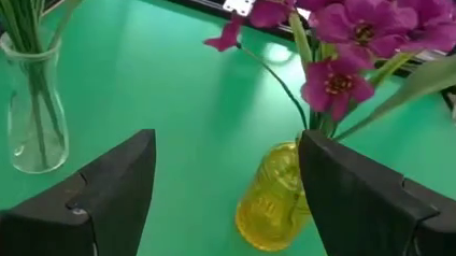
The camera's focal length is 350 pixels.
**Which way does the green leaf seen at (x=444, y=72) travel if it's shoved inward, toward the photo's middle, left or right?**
left

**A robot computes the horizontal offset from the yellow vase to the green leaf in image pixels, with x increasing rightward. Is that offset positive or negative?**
positive

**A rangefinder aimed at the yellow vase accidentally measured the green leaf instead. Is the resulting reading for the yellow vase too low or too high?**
too low

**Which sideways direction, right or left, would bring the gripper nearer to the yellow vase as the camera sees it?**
right

